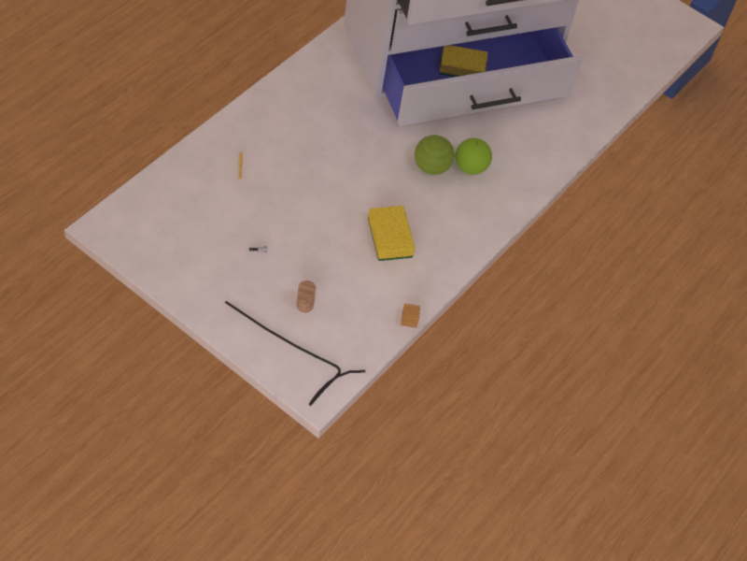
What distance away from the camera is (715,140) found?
419.2 cm

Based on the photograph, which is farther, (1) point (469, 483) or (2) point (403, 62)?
(1) point (469, 483)

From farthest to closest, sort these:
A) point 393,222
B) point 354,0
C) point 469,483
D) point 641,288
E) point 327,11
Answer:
point 327,11
point 641,288
point 469,483
point 354,0
point 393,222

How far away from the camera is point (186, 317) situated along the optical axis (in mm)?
2485

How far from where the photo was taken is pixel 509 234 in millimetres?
2685

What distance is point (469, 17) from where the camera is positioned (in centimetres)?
273.2

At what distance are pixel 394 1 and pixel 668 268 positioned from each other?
157.0cm

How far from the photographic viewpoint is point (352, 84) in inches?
113.34

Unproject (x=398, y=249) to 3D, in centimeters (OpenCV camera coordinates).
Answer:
(4.9, -6.1, 259.3)

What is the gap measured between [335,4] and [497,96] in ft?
5.46

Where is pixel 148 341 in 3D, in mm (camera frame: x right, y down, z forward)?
(-600, 163, 3536)

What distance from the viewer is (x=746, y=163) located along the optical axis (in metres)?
4.15

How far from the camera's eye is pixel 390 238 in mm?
2606

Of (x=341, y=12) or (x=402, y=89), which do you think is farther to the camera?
(x=341, y=12)

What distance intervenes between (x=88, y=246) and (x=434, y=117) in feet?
2.57

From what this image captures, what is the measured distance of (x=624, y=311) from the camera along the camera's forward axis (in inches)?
148.19

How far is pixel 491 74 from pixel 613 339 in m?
1.19
